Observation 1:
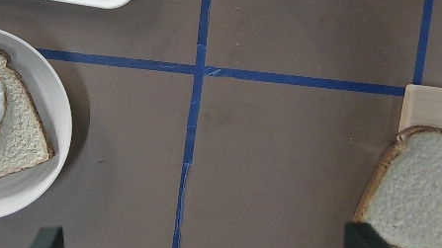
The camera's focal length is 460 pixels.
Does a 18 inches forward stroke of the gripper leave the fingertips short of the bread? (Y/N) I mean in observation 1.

N

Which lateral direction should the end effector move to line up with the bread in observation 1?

right

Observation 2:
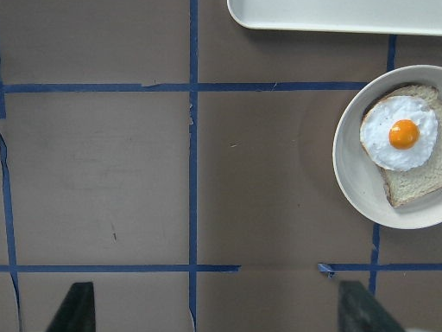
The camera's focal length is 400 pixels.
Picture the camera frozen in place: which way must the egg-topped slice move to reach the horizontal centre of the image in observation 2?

left

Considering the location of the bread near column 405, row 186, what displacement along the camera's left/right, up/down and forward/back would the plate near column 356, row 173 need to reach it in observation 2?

right by 2.2 inches, down by 0.6 inches and back by 0.3 inches

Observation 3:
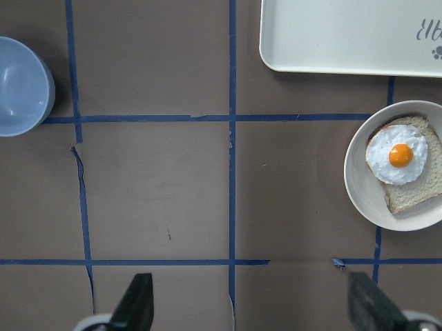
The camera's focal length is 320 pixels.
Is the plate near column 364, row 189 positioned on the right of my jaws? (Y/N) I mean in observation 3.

Y

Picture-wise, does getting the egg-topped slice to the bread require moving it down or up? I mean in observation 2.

down

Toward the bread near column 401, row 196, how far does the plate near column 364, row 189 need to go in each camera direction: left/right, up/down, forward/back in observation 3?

right by 2.1 inches, down by 0.4 inches and back by 0.4 inches

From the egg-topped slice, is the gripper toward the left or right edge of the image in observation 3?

left

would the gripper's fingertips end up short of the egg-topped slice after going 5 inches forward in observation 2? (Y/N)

Y

